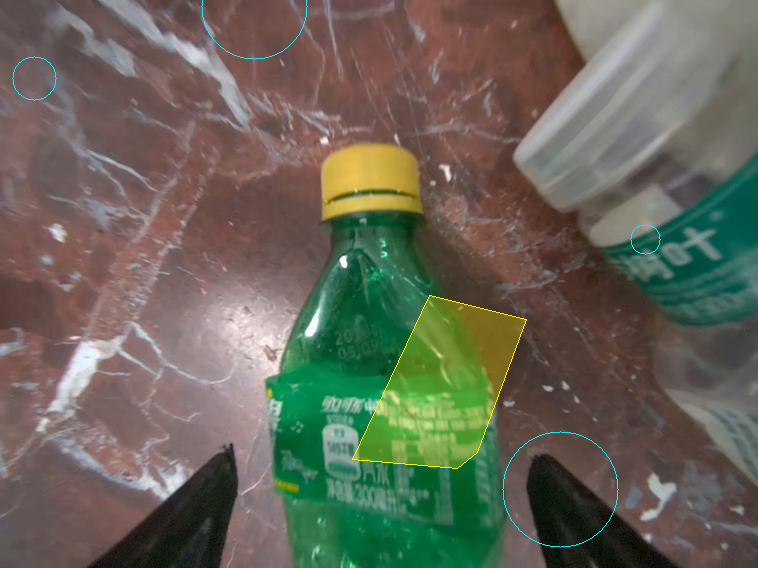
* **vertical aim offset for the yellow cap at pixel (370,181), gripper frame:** up by 7 cm
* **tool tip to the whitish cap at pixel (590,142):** 9 cm
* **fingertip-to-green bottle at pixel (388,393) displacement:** right by 0 cm, up by 3 cm, back by 0 cm
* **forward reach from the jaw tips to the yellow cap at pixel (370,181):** 3 cm
